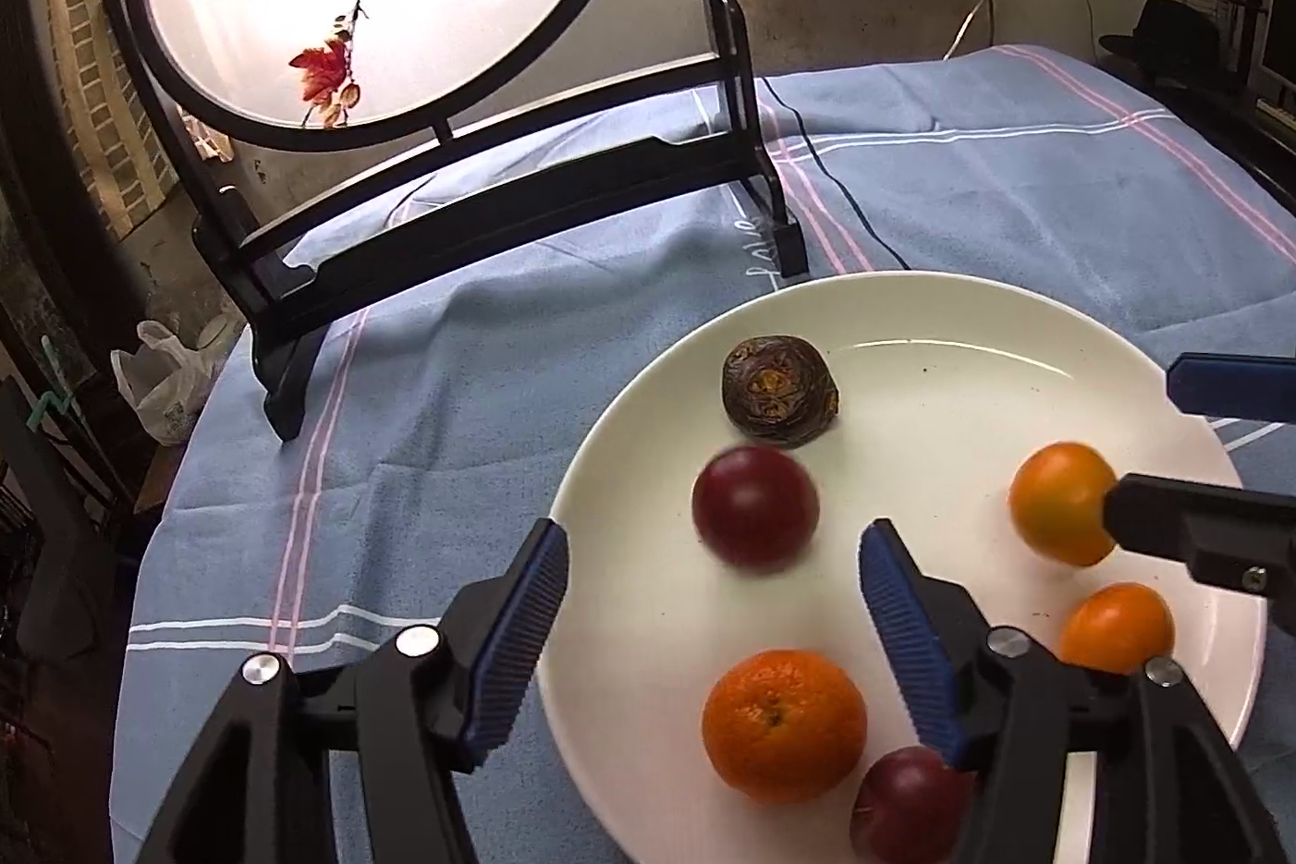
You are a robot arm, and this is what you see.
Who's closer to the camera, the dark red plum at (x=756, y=506) or the mandarin at (x=782, y=724)?
[A] the dark red plum
[B] the mandarin

[B]

The yellow-orange fruit at (x=1061, y=501) or the white plate at (x=950, y=335): which one is nearer the camera?
[A] the white plate
[B] the yellow-orange fruit

[B]

Please work out how wide the dark red plum at (x=756, y=506) is.
[A] 42 mm
[B] 64 mm

[A]

Work out how far the wrinkled dark brown fruit at (x=779, y=390) is from the camera's viewpoint.
[A] 394 mm
[B] 212 mm
[C] 61 mm
[D] 114 mm

[B]

how far is it the mandarin at (x=782, y=724) to the yellow-orange fruit at (x=1061, y=501)
[A] 102 mm
[B] 52 mm

[A]

